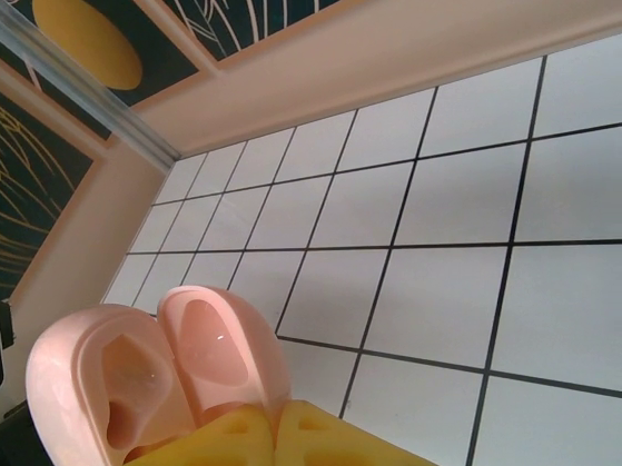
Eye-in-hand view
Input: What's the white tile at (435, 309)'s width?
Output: 92 mm.
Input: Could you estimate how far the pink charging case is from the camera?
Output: 82 mm.
